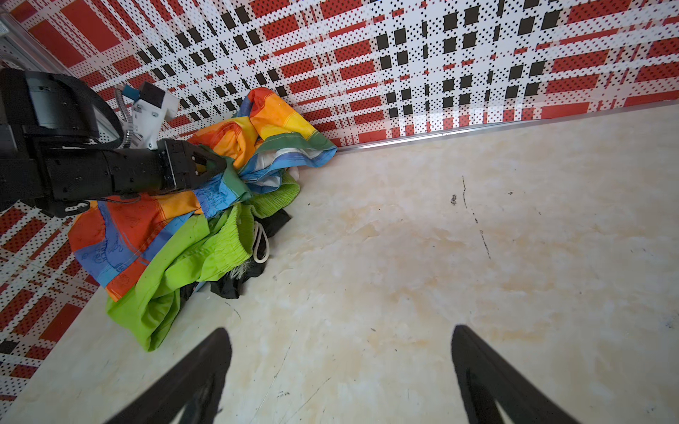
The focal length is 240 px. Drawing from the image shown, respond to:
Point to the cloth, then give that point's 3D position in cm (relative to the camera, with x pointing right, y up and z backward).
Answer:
(228, 287), at (-18.1, -11.8, -37.5)

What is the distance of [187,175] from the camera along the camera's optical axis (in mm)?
341

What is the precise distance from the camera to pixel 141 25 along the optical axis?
444mm

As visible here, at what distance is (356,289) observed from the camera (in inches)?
13.34

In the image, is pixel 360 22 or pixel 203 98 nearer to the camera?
pixel 360 22

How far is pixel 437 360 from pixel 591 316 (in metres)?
0.161

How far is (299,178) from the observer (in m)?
0.530

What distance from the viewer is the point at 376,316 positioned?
30.9cm

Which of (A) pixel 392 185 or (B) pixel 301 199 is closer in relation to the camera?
(A) pixel 392 185

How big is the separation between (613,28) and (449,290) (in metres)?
0.435

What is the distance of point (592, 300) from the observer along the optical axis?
25.1 cm

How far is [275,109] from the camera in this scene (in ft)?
1.549

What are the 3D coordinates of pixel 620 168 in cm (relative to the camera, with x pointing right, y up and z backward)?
(38.2, 5.0, -32.6)

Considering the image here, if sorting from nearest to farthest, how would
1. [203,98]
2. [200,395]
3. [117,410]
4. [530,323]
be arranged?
[200,395], [530,323], [117,410], [203,98]

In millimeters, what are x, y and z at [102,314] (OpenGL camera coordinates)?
(-474, -198, -465)

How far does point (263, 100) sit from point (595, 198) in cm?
55.2

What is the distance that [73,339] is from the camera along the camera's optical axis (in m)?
0.451

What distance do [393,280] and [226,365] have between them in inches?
10.18
